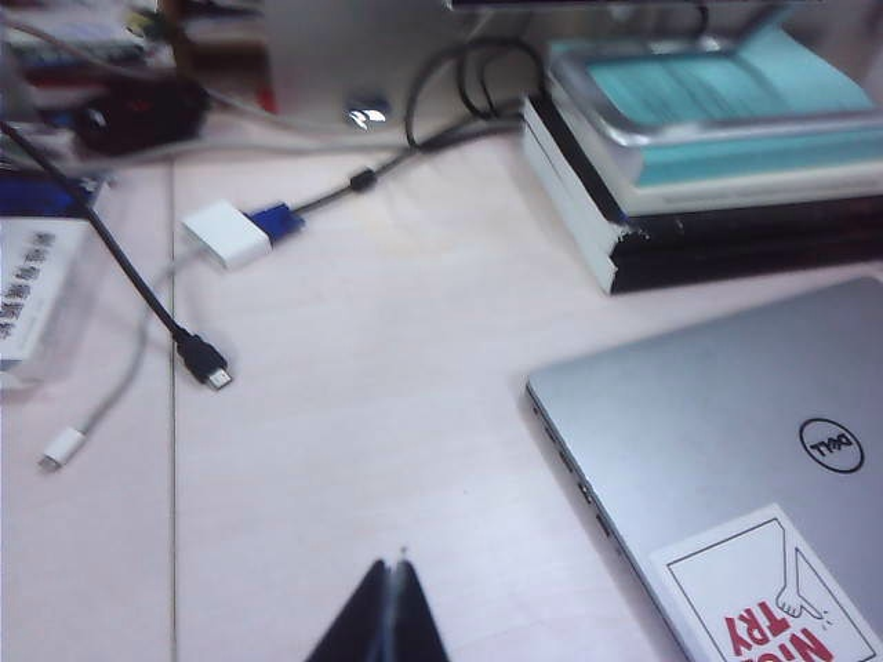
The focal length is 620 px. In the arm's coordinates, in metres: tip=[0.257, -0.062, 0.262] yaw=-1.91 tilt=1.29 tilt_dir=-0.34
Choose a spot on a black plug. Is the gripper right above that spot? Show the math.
Black plug: pixel (204, 362)
Where the gripper would land: below the image
Offset right in the image: about -0.143 m
Offset up in the image: about 0.224 m
Image right, in the arm's axes = (cos(yaw), sin(yaw)) = (cos(-1.91), sin(-1.91)) = (-0.333, -0.943)
Image up, in the arm's axes = (-sin(yaw), cos(yaw)) = (0.943, -0.333)
Move = offset right * image right + offset up * image up = -0.143 * (-0.333, -0.943) + 0.224 * (0.943, -0.333) = (0.259, 0.060) m
Target = tip + move = (0.257, -0.062) + (0.259, 0.060) = (0.516, -0.002) m
Distance to move = sqrt(0.259^2 + 0.060^2) = 0.266 m
Lined up (within 0.02 m)? 0.266 >= 0.02, so no
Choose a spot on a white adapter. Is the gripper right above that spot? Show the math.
White adapter: pixel (228, 232)
Where the gripper would land: below the image
Offset right in the image: about -0.159 m
Offset up in the image: about 0.349 m
Image right, in the arm's axes = (cos(yaw), sin(yaw)) = (cos(-1.91), sin(-1.91)) = (-0.333, -0.943)
Image up, in the arm's axes = (-sin(yaw), cos(yaw)) = (0.943, -0.333)
Move = offset right * image right + offset up * image up = -0.159 * (-0.333, -0.943) + 0.349 * (0.943, -0.333) = (0.382, 0.034) m
Target = tip + move = (0.257, -0.062) + (0.382, 0.034) = (0.639, -0.028) m
Distance to move = sqrt(0.382^2 + 0.034^2) = 0.384 m
Lined up (within 0.02 m)? 0.384 >= 0.02, so no
